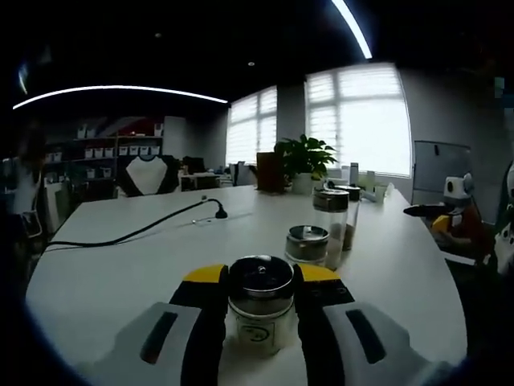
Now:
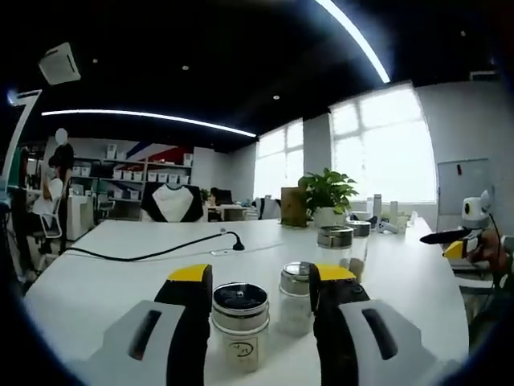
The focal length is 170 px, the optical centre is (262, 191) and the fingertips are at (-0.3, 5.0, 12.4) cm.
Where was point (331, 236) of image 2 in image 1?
[328, 199]
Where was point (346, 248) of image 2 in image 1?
[342, 212]
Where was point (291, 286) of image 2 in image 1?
[299, 252]
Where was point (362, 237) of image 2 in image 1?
[353, 202]
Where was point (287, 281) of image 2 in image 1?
[294, 247]
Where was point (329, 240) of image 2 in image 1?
[326, 203]
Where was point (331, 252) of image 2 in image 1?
[327, 215]
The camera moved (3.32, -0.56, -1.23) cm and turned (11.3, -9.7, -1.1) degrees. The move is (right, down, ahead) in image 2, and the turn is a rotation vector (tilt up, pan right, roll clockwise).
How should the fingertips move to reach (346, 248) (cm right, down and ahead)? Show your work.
Same point in image 1: (342, 212)
Lens distortion: too large to triangulate
Depth: about 20.3 cm
Right of the camera: about 11.4 cm
Down from the camera: about 7.9 cm
Offset = (right, down, depth) - fingertips = (11.4, 7.9, 20.3) - (-0.3, 5.0, 12.4) = (11.7, 2.9, 7.9) cm
If I closed now, would that point be between the fingertips? no
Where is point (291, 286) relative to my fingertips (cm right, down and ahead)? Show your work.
Same point in image 1: (299, 252)
Lens distortion: large, but it mostly cancels out here
Corrected for the turn = (299, 252) rotated by (-11.3, 9.7, 1.1) degrees = (335, 299)
Shift in x = 335 - 291 = 44 px
Pixels from centre = 335 - 262 = 73 px
Depth = (focal length * move right - pixels from centre * move ahead) / shift = (170 * 3.32 - 73 * (-1.23)) / 44 = (564.4 - (-89.79)) / 44 = 654.19 / 44 = 14.9 cm
Right of the camera: about 2.8 cm
Down from the camera: about 9.5 cm
Offset = (right, down, depth) - fingertips = (2.8, 9.5, 14.9) - (-0.3, 5.0, 12.4) = (3.1, 4.5, 2.5) cm
If I closed now, would that point be between the fingertips? no
